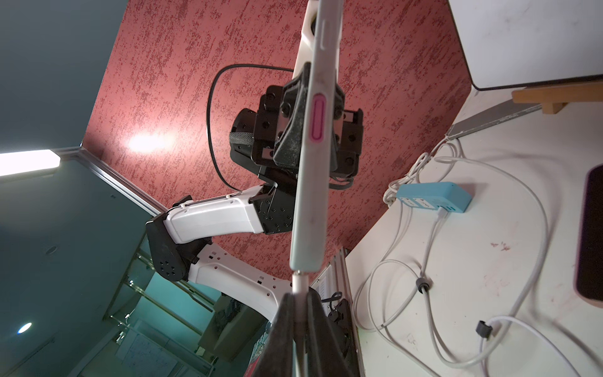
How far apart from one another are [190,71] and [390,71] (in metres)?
0.574

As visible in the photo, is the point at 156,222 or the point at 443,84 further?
the point at 443,84

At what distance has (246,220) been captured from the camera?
0.310 meters

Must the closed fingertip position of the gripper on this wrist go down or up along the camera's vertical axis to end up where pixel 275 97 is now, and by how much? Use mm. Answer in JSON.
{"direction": "up", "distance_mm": 124}

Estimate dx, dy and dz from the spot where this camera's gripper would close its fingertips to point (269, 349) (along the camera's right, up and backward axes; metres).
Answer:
(-0.009, 0.003, 0.030)

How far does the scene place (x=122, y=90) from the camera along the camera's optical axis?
2.173 ft

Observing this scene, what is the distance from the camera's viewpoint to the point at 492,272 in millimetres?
276

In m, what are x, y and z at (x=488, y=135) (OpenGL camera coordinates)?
(0.383, 0.091, -0.424)

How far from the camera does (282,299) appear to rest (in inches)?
3.51

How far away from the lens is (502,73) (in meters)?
0.376

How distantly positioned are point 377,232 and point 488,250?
0.939 feet

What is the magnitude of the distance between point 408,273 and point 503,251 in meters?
0.155

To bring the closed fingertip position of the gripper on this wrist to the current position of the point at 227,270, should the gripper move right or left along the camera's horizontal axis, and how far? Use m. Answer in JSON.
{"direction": "left", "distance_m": 0.132}

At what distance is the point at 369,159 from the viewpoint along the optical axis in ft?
2.099

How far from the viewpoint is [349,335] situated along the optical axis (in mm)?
426

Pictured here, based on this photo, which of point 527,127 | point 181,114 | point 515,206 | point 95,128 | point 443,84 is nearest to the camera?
point 515,206

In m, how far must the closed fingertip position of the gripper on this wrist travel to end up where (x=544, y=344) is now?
0.275

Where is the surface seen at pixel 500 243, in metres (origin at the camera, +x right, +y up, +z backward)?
(0.277, -0.076, -0.288)

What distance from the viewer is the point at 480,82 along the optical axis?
438 mm

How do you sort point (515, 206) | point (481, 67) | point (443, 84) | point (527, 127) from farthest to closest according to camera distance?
point (443, 84) > point (481, 67) > point (527, 127) > point (515, 206)

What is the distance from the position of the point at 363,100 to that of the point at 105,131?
83.8 cm

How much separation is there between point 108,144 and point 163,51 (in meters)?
0.356

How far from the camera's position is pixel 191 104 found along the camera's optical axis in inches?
25.58

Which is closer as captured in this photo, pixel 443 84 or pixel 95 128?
pixel 443 84

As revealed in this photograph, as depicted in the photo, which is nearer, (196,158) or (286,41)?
(286,41)

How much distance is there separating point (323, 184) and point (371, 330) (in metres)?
0.428

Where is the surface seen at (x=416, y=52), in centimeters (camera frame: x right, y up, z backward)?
(31.5, 32.5, -55.9)
